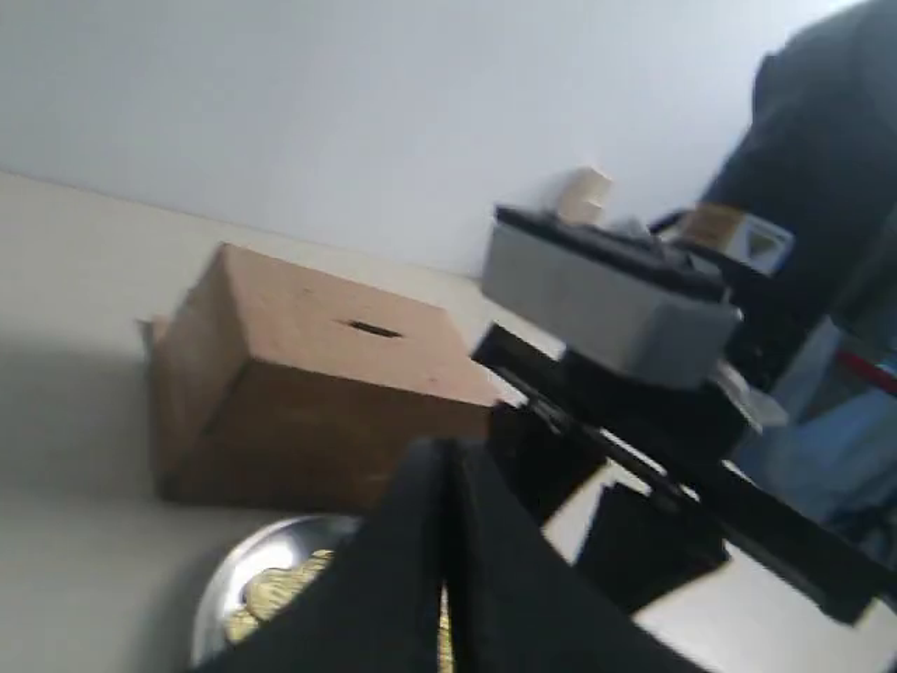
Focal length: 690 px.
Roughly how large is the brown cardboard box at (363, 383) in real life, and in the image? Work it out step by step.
True span ≈ 23.2 cm
Edges: (152, 370), (493, 392)
Span in pixels = sqrt((493 - 152)^2 + (392 - 370)^2) = 342 px
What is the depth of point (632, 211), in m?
1.18
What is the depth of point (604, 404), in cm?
23.4
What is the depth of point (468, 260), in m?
1.04
